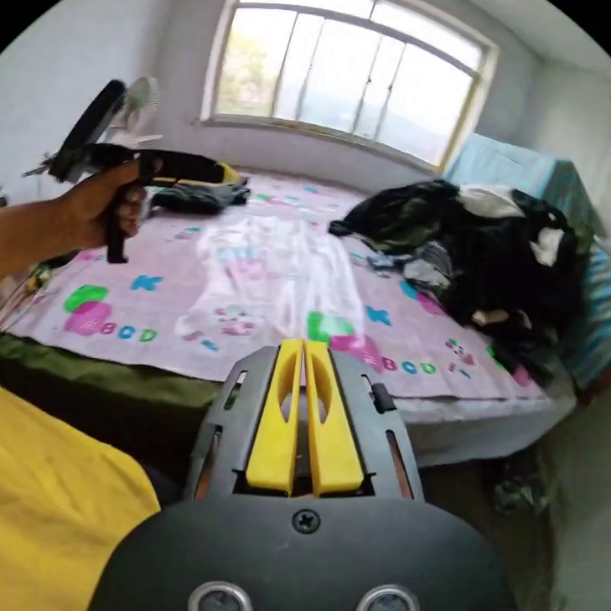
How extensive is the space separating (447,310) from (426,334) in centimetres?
22.6

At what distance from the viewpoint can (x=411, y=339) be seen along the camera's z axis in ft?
1.915

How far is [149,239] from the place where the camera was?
2.281 feet

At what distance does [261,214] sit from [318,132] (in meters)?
1.453

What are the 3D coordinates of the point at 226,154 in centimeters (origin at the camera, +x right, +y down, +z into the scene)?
(-71.7, -143.2, 192.0)

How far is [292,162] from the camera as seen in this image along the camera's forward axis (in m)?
2.003

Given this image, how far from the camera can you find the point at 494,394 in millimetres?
506

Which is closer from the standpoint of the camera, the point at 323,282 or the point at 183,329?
the point at 183,329

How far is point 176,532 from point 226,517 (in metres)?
0.013

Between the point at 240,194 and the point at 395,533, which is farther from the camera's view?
the point at 240,194

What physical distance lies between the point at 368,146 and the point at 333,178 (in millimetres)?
458

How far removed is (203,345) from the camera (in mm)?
434

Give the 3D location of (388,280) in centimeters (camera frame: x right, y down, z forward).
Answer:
(29.1, -9.3, 80.6)

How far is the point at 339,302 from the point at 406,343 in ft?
0.666

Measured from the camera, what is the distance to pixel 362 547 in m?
0.032

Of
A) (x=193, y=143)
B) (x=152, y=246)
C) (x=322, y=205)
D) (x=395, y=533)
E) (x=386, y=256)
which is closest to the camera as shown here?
(x=395, y=533)

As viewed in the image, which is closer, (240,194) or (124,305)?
(124,305)

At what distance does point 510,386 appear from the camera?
543 mm

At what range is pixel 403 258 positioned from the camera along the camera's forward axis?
2.929ft

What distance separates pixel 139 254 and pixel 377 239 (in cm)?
93.8

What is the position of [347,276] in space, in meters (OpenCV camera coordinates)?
(0.134, -0.096, 0.752)

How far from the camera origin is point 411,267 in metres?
0.855

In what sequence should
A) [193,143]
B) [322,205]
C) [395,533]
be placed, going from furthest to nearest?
[193,143], [322,205], [395,533]
